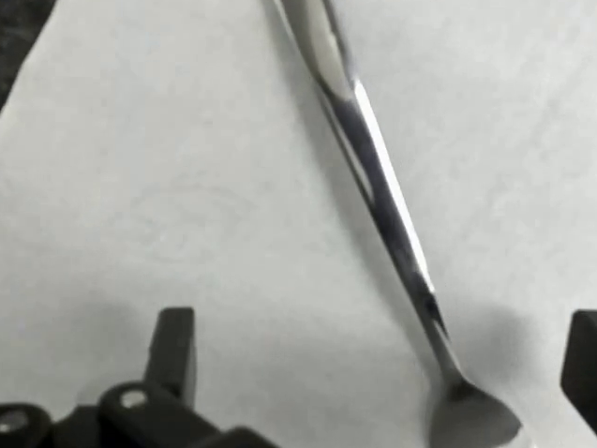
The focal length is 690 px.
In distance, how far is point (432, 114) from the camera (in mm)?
170

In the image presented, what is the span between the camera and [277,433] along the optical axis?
183 mm

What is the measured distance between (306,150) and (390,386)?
0.07 m

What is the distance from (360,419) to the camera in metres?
0.18

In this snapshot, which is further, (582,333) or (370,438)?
(370,438)

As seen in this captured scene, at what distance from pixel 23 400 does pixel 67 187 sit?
0.06 meters

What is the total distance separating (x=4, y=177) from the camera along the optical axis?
17.0 centimetres

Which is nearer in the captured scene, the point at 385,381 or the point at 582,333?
the point at 582,333

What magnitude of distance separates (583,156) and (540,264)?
0.03m

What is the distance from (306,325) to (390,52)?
0.232ft

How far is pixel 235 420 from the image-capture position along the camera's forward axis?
182mm

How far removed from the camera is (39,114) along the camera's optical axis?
168 millimetres

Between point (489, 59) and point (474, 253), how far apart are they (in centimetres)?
4.7

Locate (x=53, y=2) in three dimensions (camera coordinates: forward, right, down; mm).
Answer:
(164, -58, -53)

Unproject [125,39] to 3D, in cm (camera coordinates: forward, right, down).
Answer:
(16.6, -4.2, -4.4)

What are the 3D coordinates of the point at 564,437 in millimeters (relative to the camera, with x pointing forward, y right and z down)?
(185, 71, 57)

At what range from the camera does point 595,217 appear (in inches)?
6.91

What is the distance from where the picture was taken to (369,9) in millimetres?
166

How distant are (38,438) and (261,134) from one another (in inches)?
3.68

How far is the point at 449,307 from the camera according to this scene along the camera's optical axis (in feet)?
0.58
